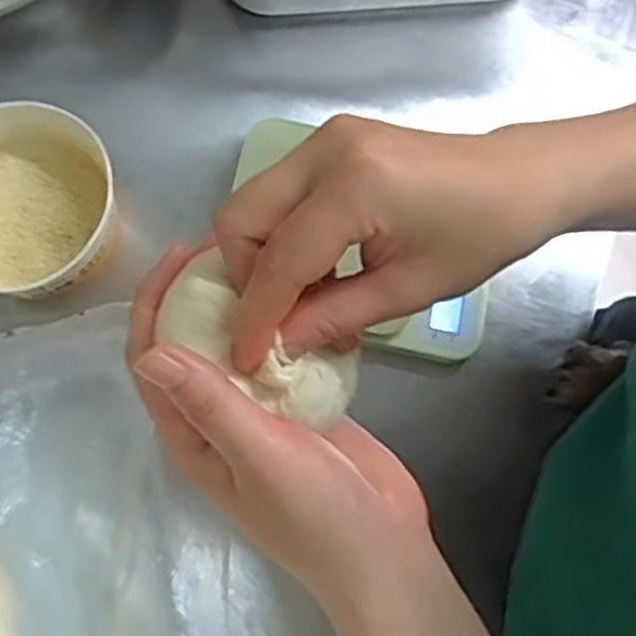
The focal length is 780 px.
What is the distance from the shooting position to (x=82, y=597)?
49.9cm

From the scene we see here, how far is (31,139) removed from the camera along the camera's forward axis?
55.1cm

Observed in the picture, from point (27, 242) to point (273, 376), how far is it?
0.338 metres

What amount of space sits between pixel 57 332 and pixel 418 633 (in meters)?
0.301

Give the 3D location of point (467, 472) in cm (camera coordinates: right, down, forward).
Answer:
(10.5, 10.5, 58.9)

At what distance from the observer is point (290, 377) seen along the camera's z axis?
276 mm

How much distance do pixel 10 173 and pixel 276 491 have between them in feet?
1.262

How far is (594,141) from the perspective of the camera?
0.303 metres

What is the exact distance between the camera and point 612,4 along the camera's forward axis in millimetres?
634

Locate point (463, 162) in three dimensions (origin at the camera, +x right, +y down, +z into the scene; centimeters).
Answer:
(4.9, -5.4, 26.4)

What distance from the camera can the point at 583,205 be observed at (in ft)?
0.951

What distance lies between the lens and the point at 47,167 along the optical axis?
550 mm

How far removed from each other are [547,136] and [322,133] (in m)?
0.096

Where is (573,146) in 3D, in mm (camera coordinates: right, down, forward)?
(96, -67, 296)

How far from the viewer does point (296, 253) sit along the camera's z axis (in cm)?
24.6

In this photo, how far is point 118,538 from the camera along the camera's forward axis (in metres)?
0.499
